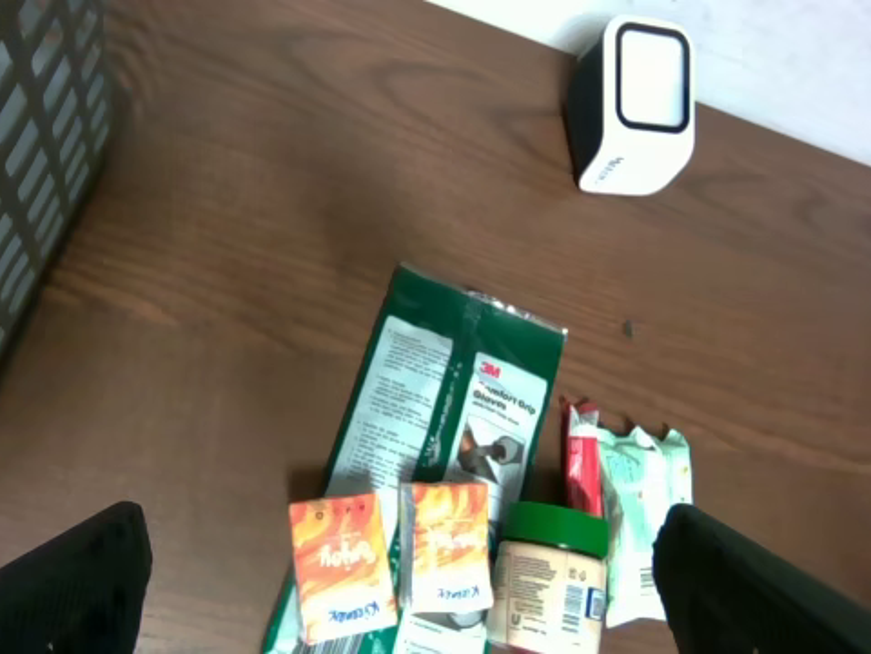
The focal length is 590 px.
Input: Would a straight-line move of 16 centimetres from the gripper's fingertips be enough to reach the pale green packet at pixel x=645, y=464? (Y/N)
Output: N
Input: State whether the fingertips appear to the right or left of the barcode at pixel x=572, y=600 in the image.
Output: left
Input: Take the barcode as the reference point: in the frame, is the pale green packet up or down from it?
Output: up
